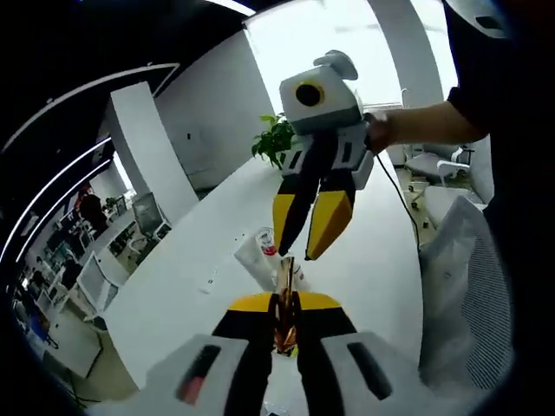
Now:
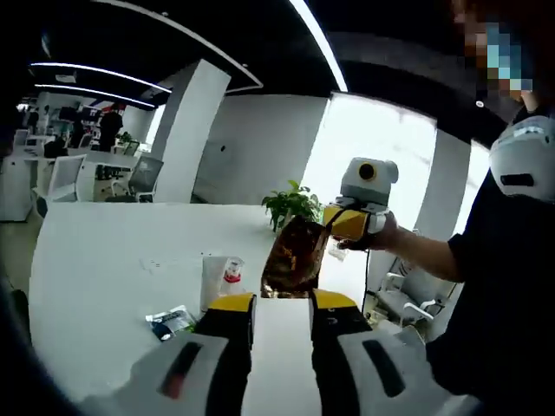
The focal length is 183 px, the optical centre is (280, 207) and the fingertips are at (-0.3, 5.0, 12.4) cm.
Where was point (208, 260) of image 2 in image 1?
[239, 252]
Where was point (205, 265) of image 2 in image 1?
[240, 258]
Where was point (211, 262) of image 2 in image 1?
[242, 252]
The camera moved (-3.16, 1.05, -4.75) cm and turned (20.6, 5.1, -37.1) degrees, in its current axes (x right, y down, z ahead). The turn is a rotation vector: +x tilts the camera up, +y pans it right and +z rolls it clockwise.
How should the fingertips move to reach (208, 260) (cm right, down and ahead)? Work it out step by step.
In image 1: (239, 252)
Lens distortion: too large to triangulate
Depth by eye ~ 32.6 cm
Right of the camera ~ -14.0 cm
Down from the camera ~ 10.2 cm
From the fingertips = (right, down, depth) - fingertips = (-14.0, 10.2, 32.6) - (-0.3, 5.0, 12.4) = (-13.7, 5.2, 20.2) cm
Between the fingers? no
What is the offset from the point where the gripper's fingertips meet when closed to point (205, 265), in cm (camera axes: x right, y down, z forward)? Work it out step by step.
In image 1: (240, 258)
Lens distortion: too large to triangulate
Depth by eye ~ 32.5 cm
Right of the camera ~ -14.6 cm
Down from the camera ~ 11.3 cm
From the fingertips = (right, down, depth) - fingertips = (-14.6, 11.3, 32.5) - (-0.3, 5.0, 12.4) = (-14.3, 6.3, 20.1) cm
Between the fingers? no
